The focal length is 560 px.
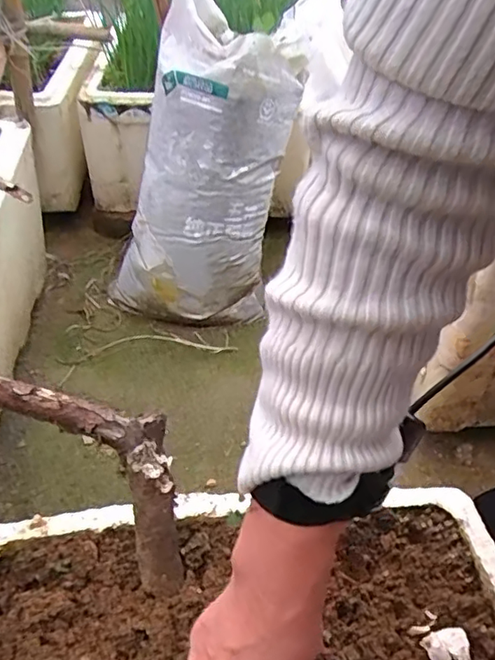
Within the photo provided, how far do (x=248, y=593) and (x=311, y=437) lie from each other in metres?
0.105

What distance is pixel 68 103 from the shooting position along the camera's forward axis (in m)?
1.053

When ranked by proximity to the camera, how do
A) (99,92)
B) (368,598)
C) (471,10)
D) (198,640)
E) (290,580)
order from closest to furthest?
(471,10) → (290,580) → (198,640) → (368,598) → (99,92)

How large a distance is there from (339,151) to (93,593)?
36.3cm

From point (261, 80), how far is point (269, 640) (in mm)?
688

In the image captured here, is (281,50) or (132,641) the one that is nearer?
(132,641)

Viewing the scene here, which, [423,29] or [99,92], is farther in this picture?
[99,92]

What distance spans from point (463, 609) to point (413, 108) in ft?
1.228

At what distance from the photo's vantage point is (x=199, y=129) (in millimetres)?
790

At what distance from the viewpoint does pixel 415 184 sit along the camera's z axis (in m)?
0.222

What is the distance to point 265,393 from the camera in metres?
0.286

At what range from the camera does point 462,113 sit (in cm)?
20.2

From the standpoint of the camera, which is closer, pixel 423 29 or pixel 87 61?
pixel 423 29

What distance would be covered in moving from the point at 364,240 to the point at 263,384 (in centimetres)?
9.4

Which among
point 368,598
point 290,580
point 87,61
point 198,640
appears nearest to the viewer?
point 290,580

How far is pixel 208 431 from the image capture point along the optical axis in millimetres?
800

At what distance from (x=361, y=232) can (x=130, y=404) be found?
655 millimetres

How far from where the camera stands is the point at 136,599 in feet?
1.330

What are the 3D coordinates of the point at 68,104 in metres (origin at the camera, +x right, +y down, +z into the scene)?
(-0.333, -0.419, 1.048)

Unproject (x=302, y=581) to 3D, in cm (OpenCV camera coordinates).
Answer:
(2.8, 12.9, 28.3)

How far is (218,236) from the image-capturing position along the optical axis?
33.52 inches

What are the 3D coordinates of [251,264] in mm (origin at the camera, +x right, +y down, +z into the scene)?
(6, -108, 920)

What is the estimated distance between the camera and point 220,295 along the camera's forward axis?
35.99 inches
